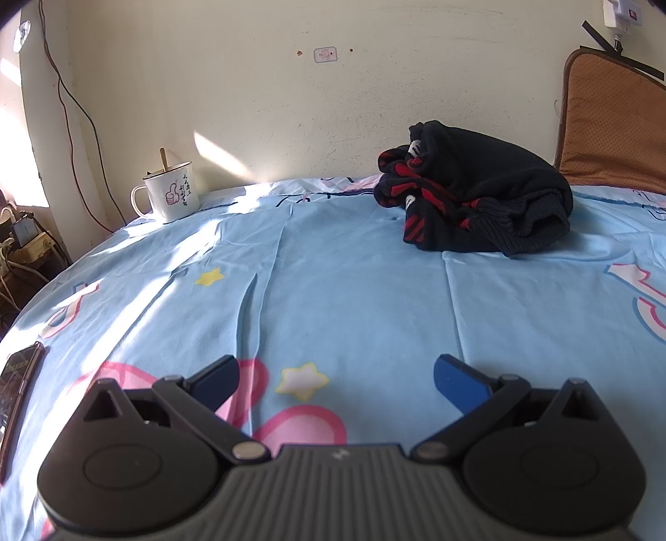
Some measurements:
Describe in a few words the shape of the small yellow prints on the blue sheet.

Five-pointed stars

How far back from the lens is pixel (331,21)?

32.7 centimetres

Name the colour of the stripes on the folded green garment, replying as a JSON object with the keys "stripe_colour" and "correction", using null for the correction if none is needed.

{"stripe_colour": "red", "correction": "The garment is dark, nearly black, not green, and it is bundled up rather than neatly folded."}

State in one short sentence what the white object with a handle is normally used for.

It is normally used for holding drinks.

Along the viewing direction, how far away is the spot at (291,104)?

41.4 centimetres

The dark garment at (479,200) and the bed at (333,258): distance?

14.3 centimetres

